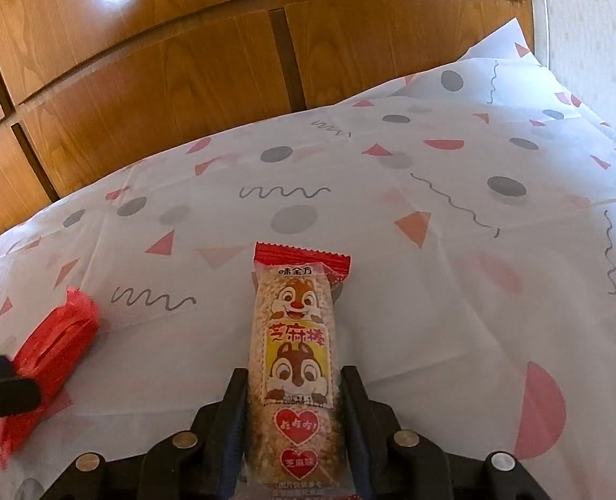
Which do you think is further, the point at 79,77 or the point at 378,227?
the point at 79,77

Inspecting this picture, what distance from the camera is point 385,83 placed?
0.381 m

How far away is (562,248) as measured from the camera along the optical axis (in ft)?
0.492

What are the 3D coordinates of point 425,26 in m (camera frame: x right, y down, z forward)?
(0.154, -0.297, 0.338)

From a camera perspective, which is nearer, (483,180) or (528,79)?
(483,180)

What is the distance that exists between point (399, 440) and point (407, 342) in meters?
0.059

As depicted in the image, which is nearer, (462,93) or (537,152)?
(537,152)

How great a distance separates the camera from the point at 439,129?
0.294 meters

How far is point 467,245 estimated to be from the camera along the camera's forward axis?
16.4cm

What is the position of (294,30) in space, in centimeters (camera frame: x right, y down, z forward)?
(-1.3, -26.7, 33.2)

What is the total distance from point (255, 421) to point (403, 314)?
8.0cm

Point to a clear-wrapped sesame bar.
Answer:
(296, 323)

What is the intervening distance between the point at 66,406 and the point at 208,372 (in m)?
0.086

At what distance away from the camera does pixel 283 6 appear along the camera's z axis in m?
0.311

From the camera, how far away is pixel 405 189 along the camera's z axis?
215mm

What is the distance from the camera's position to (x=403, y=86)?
1.229 feet

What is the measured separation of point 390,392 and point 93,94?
1.493 ft

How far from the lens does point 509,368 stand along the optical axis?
10.7 cm
